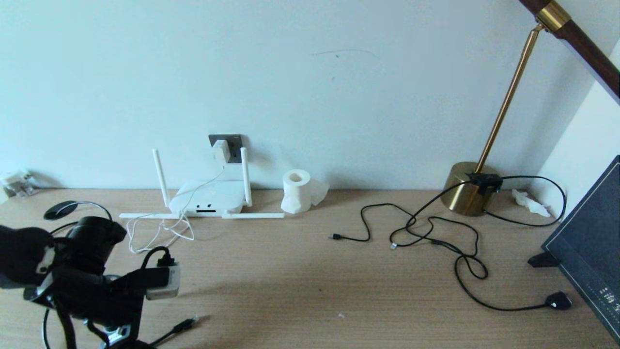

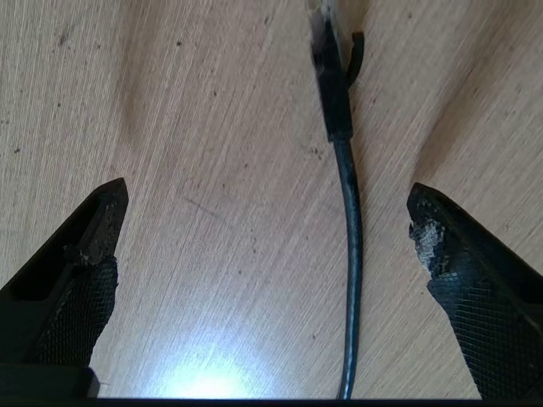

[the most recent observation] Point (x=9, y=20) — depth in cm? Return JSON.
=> {"value_cm": 10.4}
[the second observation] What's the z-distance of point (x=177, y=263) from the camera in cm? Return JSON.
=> {"value_cm": 14.3}
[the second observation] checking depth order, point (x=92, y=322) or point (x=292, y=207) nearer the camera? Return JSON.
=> {"value": "point (x=92, y=322)"}
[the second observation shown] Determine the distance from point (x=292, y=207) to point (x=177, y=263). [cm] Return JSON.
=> {"value_cm": 5.1}
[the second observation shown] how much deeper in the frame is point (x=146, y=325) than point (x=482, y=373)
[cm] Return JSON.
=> {"value_cm": 7.4}
